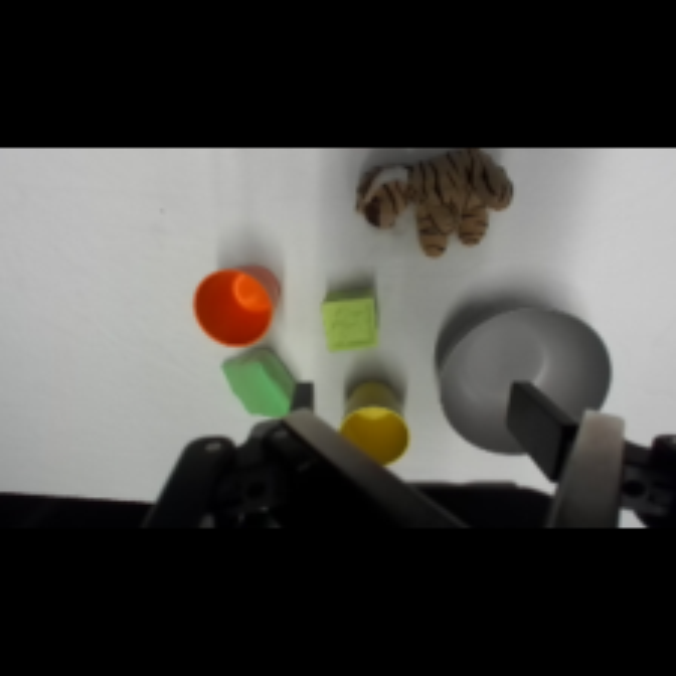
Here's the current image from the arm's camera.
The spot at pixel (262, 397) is 4.7 cm above the tabletop.
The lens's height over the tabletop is 42.7 cm.
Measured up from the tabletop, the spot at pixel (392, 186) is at 3.9 cm.
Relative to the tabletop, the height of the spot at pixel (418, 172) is 2.9 cm.
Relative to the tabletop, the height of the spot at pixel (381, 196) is 4.0 cm.
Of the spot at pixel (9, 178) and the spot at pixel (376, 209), the spot at pixel (376, 209) is higher.
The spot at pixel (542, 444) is 31.9 cm above the tabletop.
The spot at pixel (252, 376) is 4.4 cm above the tabletop.
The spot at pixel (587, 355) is 3.4 cm above the tabletop.
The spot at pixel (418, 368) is 0.0 cm above the tabletop.
